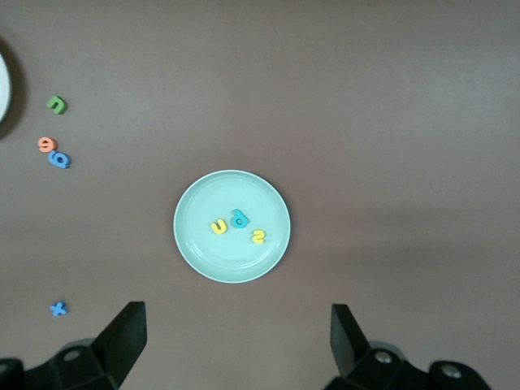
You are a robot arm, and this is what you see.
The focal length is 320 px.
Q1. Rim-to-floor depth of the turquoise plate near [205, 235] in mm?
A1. 17 millimeters

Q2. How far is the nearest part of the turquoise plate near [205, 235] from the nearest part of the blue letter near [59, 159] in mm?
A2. 203 millimeters

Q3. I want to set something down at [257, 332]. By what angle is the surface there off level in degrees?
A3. 0 deg

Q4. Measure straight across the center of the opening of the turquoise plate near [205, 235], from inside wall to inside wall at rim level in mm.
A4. 188 millimeters

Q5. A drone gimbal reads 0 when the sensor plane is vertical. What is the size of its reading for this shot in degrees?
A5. 81 deg

